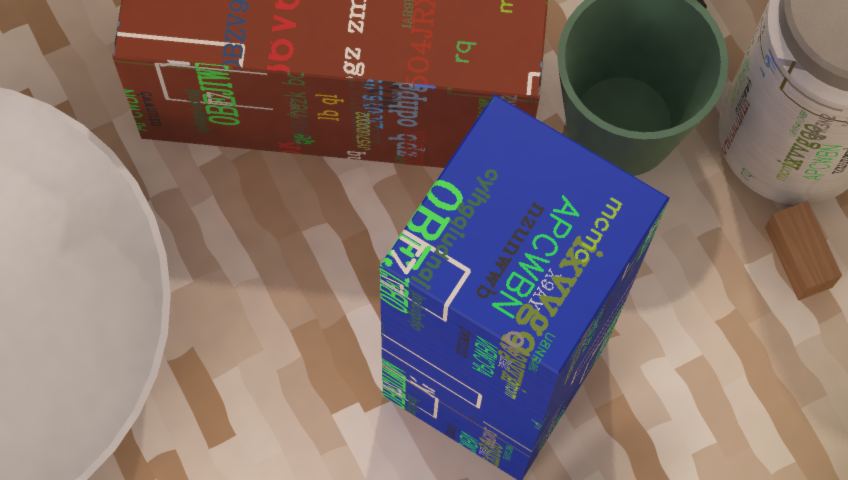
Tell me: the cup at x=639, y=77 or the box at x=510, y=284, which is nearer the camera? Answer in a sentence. The cup at x=639, y=77 and the box at x=510, y=284 differ in depth, and the closer of them is the box.
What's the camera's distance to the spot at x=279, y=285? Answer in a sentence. The distance from the camera to the spot at x=279, y=285 is 83.7cm.
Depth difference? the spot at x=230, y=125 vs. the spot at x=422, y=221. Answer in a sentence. The depth of the spot at x=230, y=125 exceeds that of the spot at x=422, y=221 by 18.7cm.
